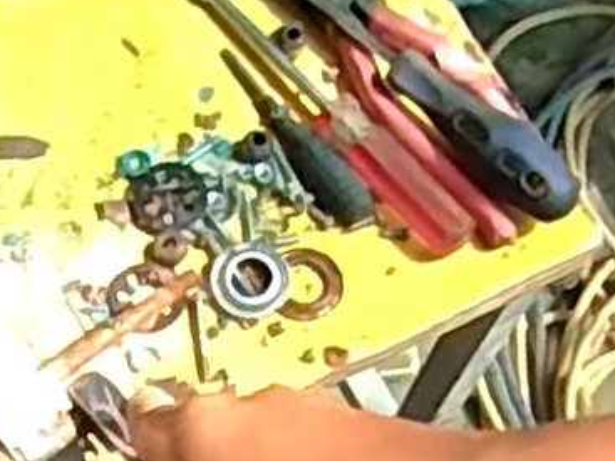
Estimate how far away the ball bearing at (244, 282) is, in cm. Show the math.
Edge pixels: (207, 282), (290, 282)
Real size across the view ≈ 3.5 cm
Apparent size = 290 - 207 = 83 px
Focal length ≈ 1220 px
Distance = focal length * real size / apparent size = 1220 * 3.5 / 83 = 51.4 cm
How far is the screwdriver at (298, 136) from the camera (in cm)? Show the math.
Edge pixels: (228, 51), (337, 226)
Real size across the view ≈ 9.2 cm
Apparent size = sqrt((337 - 228)^2 + (226 - 51)^2) = 206 px
Distance = focal length * real size / apparent size = 1220 * 9.2 / 206 = 54.5 cm
